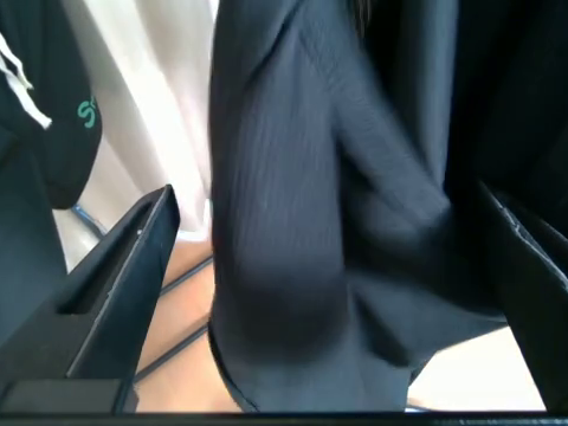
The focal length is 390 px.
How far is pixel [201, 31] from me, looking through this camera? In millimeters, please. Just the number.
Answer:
716
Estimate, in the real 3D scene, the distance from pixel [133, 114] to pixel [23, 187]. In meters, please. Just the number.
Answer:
0.371
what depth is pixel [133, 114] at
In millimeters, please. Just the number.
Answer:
744
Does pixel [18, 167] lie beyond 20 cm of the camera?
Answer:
Yep
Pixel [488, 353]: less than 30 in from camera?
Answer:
Nope
